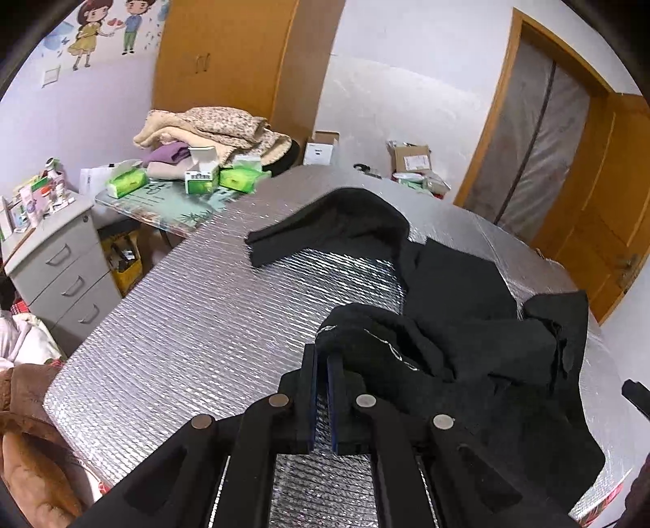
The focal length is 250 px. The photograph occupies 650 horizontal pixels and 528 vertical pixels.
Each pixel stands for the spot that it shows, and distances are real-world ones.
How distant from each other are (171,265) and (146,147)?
87.9cm

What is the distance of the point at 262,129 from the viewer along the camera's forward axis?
2.223 feet

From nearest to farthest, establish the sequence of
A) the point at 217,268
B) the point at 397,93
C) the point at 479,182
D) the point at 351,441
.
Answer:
1. the point at 351,441
2. the point at 217,268
3. the point at 397,93
4. the point at 479,182

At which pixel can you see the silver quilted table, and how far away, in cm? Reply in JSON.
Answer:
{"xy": [195, 325], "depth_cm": 19.7}

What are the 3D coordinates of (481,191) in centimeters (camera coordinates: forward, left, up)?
(139.6, -110.7, 65.4)

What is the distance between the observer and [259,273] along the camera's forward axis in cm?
25.7

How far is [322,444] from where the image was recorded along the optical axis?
0.14 m

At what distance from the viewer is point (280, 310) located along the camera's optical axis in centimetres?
22.7

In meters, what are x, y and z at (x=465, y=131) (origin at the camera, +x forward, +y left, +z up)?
(1.026, -0.796, 0.856)

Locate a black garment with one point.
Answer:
(455,325)

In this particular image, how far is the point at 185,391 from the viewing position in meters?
0.15

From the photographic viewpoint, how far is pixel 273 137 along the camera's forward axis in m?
0.70

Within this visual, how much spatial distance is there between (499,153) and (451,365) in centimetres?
175.2

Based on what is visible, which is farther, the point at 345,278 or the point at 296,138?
the point at 296,138

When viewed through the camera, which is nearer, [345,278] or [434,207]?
[345,278]

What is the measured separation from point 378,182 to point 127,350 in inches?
23.25

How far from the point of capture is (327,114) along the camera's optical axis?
123.7cm

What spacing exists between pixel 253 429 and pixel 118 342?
18.7 cm

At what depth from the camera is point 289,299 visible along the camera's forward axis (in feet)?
0.78
